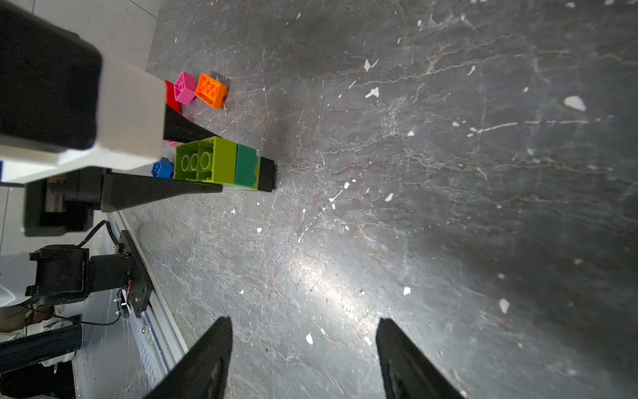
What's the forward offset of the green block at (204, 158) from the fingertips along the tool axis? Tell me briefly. The green block at (204, 158): 4.5 in.
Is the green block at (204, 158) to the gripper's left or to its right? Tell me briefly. Should be left.
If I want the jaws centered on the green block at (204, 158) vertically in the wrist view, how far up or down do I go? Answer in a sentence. The green block at (204, 158) is 1.3 in up.
